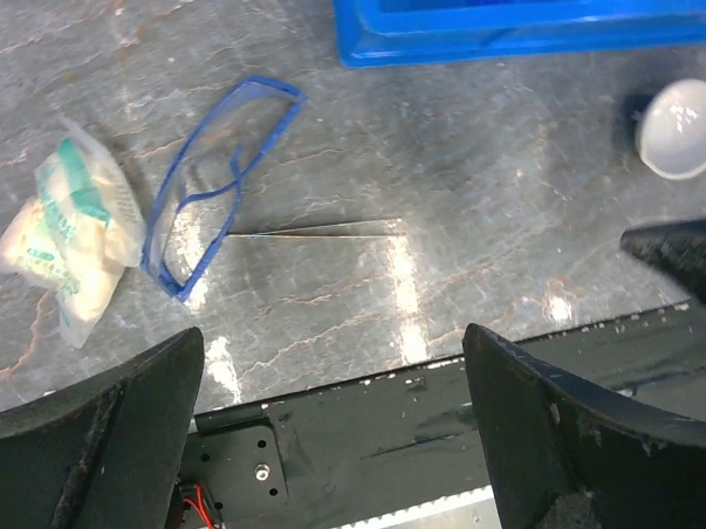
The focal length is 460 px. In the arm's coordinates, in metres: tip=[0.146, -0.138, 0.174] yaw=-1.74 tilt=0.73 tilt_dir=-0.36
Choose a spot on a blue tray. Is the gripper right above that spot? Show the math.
Blue tray: at (382, 32)
Spot straight below the gripper: (294, 270)
Offset right in the image ≈ 0.035 m
Offset up in the image ≈ 0.121 m
Image right, in the arm's axes = (cos(yaw), sin(yaw)) = (cos(-1.74), sin(-1.74)) = (-0.168, -0.986)
Image up, in the arm's axes = (-sin(yaw), cos(yaw)) = (0.986, -0.168)
Move = offset right × image right + offset up × image up = 0.035 × (-0.168, -0.986) + 0.121 × (0.986, -0.168) = (0.113, -0.055) m
Target = tip + move = (0.146, -0.138) + (0.113, -0.055) = (0.259, -0.193) m
Length of the move = √(0.113² + (-0.055)²) = 0.126 m
Lined up (within 0.02 m)? 0.126 ≥ 0.02, so no
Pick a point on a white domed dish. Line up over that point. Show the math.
White domed dish: at (671, 139)
Spot straight below the gripper: (294, 270)
Offset right in the image ≈ 0.264 m
Offset up in the image ≈ 0.089 m
Image right, in the arm's axes = (cos(yaw), sin(yaw)) = (cos(-1.74), sin(-1.74)) = (-0.168, -0.986)
Image up, in the arm's axes = (-sin(yaw), cos(yaw)) = (0.986, -0.168)
Move = offset right × image right + offset up × image up = 0.264 × (-0.168, -0.986) + 0.089 × (0.986, -0.168) = (0.043, -0.275) m
Target = tip + move = (0.146, -0.138) + (0.043, -0.275) = (0.189, -0.413) m
Length of the move = √(0.043² + (-0.275)²) = 0.278 m
Lined up to begin with (within 0.02 m)? 0.278 ≥ 0.02, so no
